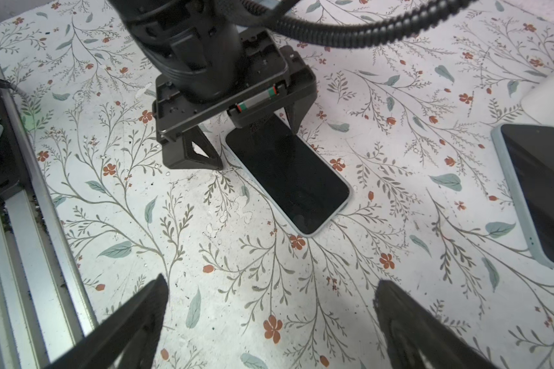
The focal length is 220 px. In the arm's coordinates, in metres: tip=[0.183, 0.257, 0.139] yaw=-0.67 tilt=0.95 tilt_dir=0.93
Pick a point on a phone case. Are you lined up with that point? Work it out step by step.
Phone case: pixel (527, 224)
Where the gripper would land, going straight down: (279, 294)
Error right in the image: about 0.250 m
Error up in the image: about 0.059 m
Image right, in the arm's axes = (cos(yaw), sin(yaw)) = (cos(-0.67), sin(-0.67)) = (0.784, -0.621)
Image up, in the arm's axes = (-sin(yaw), cos(yaw)) = (0.621, 0.784)
Move = error right * image right + error up * image up = 0.250 * (0.784, -0.621) + 0.059 * (0.621, 0.784) = (0.233, -0.109) m
New position = tip + move = (0.183, 0.257) + (0.233, -0.109) = (0.416, 0.148) m
Distance to move = sqrt(0.233^2 + (-0.109)^2) = 0.257 m
Lined up (within 0.02 m)? 0.257 >= 0.02, so no
